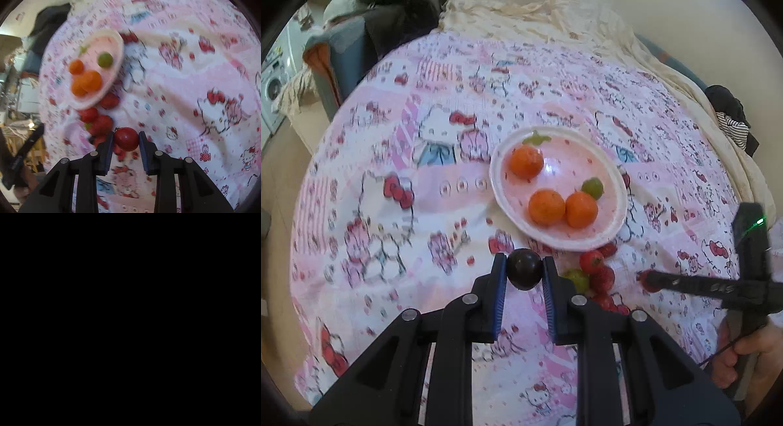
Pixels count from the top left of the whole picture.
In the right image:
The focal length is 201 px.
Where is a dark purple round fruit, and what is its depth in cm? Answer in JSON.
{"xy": [524, 270], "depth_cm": 11.0}
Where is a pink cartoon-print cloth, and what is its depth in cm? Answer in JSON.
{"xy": [391, 196], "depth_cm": 19.5}
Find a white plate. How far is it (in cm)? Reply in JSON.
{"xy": [618, 196], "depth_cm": 27.3}
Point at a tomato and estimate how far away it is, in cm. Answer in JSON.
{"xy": [591, 261], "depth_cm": 19.7}
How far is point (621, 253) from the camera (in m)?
0.25
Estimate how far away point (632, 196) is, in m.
0.30
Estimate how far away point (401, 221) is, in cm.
19.6
